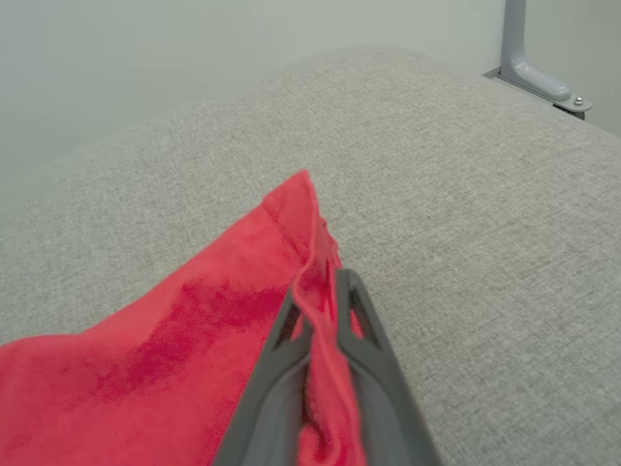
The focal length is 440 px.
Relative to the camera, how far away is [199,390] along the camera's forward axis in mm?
146

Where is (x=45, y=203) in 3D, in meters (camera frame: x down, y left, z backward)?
(-0.019, 0.169, -0.281)

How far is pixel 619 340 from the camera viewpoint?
148 mm

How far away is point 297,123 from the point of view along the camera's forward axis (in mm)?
296

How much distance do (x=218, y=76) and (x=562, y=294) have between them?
595 millimetres

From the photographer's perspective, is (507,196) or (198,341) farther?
(507,196)

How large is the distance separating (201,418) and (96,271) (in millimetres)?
113

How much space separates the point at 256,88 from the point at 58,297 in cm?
22.5

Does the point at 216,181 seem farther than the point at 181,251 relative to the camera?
Yes

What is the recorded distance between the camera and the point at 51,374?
0.516 ft

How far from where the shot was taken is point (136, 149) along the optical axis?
12.47 inches

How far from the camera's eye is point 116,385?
0.509ft

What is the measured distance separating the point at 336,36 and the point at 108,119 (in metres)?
0.365

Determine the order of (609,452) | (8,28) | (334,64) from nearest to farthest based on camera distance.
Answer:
(609,452) → (334,64) → (8,28)

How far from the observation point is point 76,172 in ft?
1.015

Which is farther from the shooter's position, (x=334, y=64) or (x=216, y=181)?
(x=334, y=64)

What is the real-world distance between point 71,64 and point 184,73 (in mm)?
144

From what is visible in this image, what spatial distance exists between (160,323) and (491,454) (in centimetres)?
11.8

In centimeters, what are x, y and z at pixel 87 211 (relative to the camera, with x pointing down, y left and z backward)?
(-1.3, 13.2, -26.1)

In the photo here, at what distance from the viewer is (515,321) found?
0.523 ft

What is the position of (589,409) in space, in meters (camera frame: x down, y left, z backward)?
(0.054, -0.086, -0.133)

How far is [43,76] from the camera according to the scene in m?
0.560

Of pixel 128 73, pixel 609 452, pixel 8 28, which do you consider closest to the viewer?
pixel 609 452
